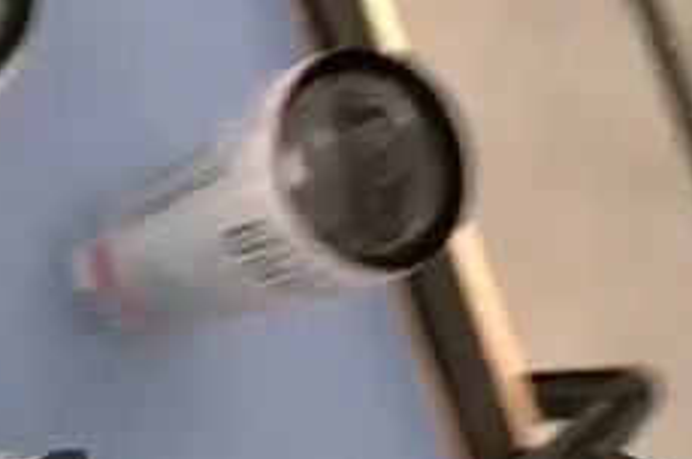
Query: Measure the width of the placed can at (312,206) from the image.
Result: 4.6cm.
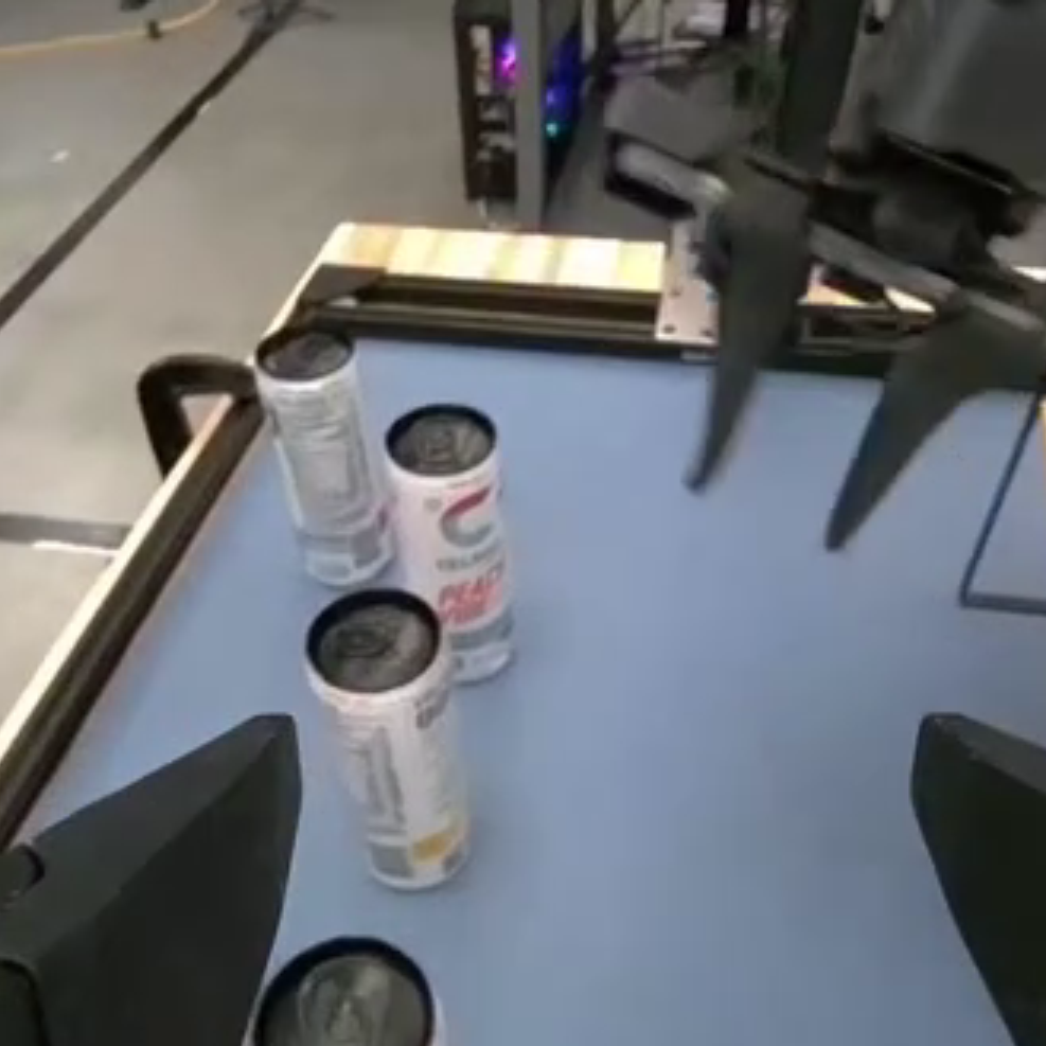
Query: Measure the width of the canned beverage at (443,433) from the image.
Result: 5.6cm.
